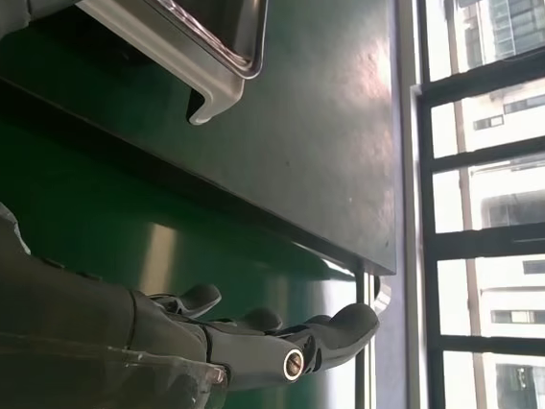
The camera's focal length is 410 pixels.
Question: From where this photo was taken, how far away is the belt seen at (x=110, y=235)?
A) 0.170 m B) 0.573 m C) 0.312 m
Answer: C

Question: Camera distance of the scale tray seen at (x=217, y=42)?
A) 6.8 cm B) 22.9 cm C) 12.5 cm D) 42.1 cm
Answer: B

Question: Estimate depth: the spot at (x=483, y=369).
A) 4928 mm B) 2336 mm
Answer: B

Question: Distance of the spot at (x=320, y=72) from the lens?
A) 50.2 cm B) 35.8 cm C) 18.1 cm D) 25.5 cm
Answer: A

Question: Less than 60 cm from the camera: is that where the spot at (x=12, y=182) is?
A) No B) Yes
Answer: B

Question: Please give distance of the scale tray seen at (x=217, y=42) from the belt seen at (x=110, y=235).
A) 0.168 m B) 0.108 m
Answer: A

